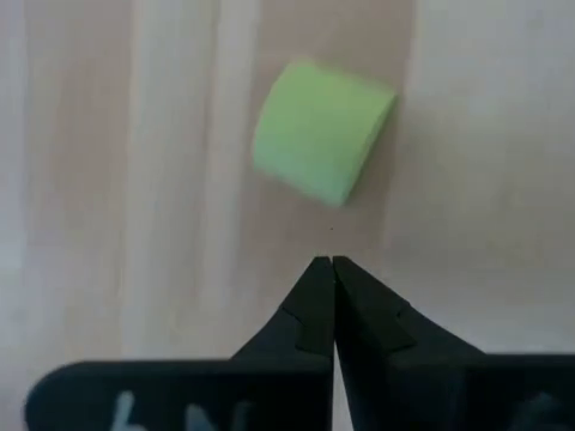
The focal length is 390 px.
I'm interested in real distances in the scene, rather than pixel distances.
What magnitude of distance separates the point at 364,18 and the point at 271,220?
0.214 feet

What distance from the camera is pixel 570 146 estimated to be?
3.81 inches

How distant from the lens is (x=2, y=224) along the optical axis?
160 mm

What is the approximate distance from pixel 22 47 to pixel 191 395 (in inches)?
6.48

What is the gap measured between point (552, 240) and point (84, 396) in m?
0.111

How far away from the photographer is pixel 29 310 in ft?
0.530

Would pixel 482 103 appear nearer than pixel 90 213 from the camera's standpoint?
Yes

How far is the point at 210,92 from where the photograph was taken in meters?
0.125

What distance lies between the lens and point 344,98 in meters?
0.103

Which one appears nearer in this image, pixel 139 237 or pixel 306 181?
pixel 306 181

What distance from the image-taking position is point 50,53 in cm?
14.2

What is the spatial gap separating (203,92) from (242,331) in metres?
0.080

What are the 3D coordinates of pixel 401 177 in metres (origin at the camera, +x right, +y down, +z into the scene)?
(0.033, -0.011, 0.110)

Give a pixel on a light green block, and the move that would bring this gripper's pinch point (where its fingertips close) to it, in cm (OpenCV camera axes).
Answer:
(322,132), offset (-0.3, -4.0, -0.7)

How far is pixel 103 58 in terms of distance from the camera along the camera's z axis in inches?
5.33

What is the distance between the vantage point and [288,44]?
116 millimetres

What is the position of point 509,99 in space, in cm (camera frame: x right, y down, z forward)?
(5.8, -3.0, 10.0)

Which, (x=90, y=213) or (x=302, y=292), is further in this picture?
(x=90, y=213)
